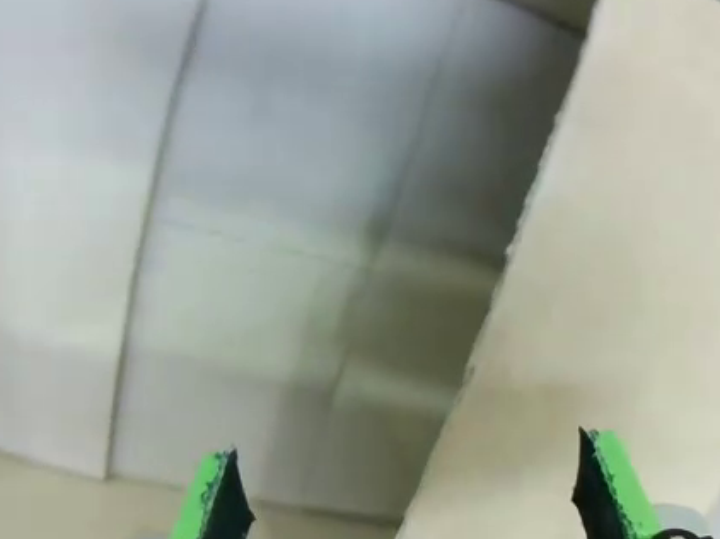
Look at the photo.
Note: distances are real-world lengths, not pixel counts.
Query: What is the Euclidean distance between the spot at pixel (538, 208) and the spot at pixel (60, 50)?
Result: 19.1 centimeters
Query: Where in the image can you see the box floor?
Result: (268, 234)
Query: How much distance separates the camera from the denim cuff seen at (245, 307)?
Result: I can't find the denim cuff in this picture.
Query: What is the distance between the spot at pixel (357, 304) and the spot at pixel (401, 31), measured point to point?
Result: 11.4 centimeters
